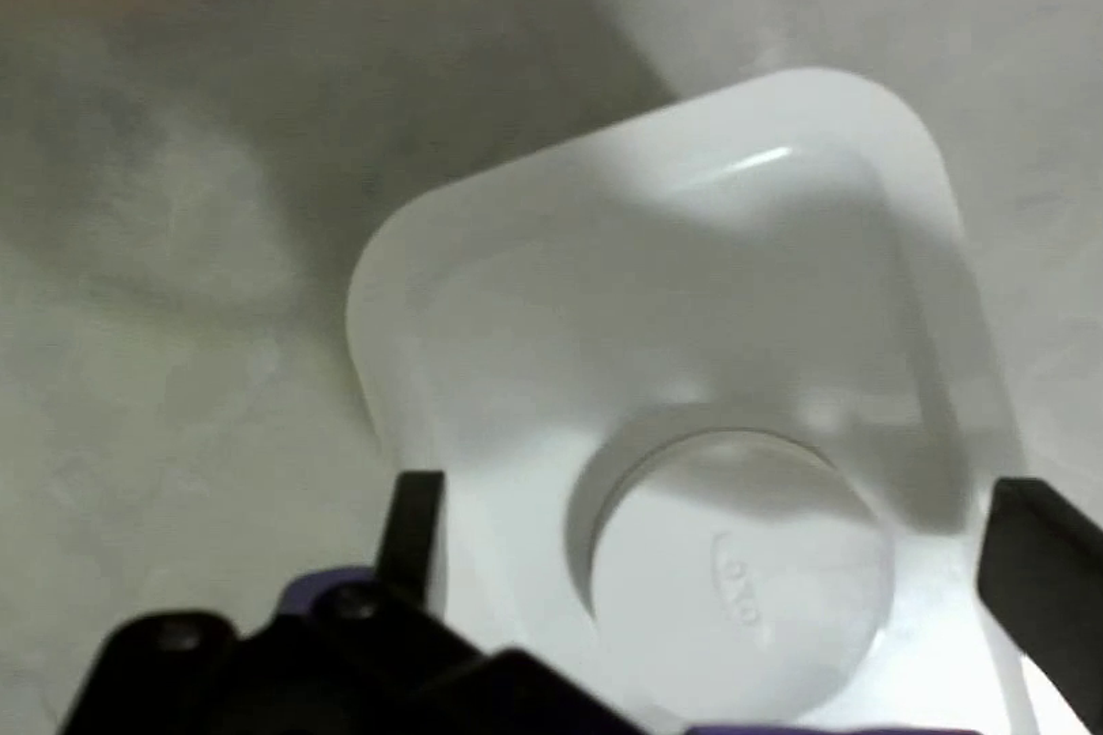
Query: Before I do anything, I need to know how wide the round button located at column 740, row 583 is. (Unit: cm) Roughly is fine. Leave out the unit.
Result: 5
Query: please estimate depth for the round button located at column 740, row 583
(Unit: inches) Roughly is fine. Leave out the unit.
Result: 7
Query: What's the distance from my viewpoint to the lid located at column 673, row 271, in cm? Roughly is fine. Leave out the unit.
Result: 17
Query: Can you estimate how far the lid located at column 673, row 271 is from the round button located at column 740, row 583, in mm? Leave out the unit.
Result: 56
